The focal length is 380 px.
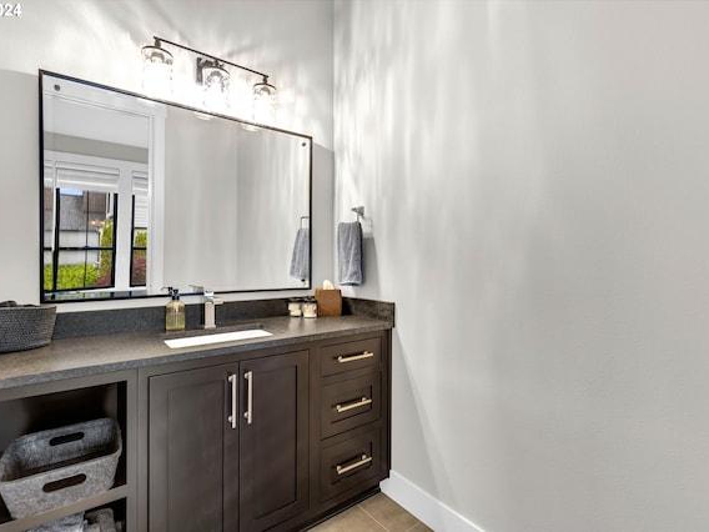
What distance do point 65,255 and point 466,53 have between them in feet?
6.41

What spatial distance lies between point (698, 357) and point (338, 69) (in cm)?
235

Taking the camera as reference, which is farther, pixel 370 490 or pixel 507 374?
pixel 370 490

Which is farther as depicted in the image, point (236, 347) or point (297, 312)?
point (297, 312)

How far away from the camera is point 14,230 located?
157 centimetres

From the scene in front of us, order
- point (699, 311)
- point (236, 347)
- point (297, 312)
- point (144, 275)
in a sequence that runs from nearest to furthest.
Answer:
point (699, 311) → point (236, 347) → point (144, 275) → point (297, 312)

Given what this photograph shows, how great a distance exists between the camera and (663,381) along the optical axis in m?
1.11

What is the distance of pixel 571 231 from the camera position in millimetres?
1323

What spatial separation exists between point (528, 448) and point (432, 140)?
1405 millimetres

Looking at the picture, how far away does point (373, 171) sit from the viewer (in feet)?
7.12

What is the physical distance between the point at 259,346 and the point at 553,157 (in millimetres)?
1364

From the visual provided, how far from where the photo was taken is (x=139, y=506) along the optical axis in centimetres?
135

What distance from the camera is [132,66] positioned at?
183cm

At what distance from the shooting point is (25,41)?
5.20 feet

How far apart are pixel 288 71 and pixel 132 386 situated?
1926 millimetres

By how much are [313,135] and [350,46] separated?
58 centimetres

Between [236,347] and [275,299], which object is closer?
[236,347]

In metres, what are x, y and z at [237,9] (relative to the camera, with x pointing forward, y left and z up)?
(2.14, 0.65, 1.44)

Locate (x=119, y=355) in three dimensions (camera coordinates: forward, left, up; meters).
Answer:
(1.38, 0.84, -0.32)

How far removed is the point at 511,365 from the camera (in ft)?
4.98

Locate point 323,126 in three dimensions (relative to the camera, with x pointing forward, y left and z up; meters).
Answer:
(2.48, 0.20, 0.91)

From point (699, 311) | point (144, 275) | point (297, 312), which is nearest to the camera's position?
point (699, 311)

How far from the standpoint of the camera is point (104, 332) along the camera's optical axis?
5.66ft
